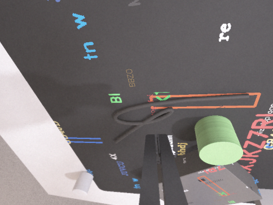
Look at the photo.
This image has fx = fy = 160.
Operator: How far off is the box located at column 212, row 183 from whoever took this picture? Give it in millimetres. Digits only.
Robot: 253
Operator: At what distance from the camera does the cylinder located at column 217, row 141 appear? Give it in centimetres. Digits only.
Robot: 18.1
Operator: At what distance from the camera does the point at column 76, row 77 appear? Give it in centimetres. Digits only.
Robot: 20.5
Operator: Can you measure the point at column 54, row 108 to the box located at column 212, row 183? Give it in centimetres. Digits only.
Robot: 27.3
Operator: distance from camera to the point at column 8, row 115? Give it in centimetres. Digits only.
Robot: 28.5
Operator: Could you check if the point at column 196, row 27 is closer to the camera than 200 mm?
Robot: Yes
